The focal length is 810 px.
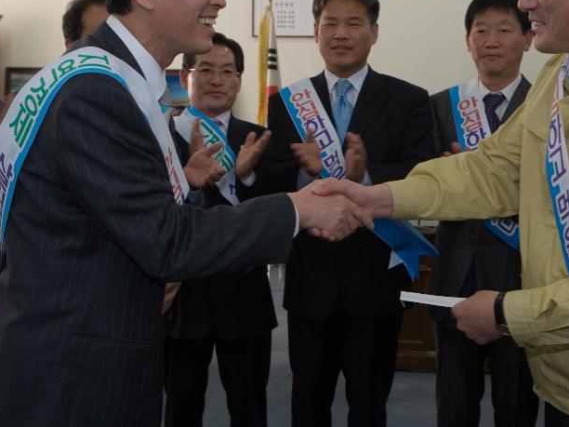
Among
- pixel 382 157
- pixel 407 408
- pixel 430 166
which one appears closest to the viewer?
pixel 430 166

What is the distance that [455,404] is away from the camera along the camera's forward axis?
8.04ft

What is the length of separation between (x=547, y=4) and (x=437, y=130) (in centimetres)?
132

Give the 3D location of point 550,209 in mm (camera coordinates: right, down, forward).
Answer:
(471, -6, 1397)

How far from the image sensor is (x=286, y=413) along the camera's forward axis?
370 cm

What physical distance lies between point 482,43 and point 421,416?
1.85 m

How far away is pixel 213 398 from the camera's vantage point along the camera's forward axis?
12.7 feet

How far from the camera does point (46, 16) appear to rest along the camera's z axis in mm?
6612

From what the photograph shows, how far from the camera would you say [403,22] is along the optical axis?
20.1 ft

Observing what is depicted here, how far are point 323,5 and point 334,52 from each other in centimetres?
17

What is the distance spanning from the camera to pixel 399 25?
613cm

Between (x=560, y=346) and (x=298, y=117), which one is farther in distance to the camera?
(x=298, y=117)

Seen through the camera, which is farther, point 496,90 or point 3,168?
point 496,90

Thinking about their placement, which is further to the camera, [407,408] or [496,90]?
[407,408]

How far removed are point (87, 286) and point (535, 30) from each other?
2.91 ft

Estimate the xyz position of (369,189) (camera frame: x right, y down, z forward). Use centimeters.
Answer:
(18, -5, 173)

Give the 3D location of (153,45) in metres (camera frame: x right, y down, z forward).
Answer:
(-0.23, -0.30, 1.47)

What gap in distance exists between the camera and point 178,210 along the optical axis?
133 cm

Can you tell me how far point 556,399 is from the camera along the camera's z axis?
4.58 ft

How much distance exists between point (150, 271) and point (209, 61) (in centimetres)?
145

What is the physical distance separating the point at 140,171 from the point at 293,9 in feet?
17.0

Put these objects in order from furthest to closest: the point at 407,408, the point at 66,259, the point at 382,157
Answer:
the point at 407,408, the point at 382,157, the point at 66,259

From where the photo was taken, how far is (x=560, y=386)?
4.52 feet
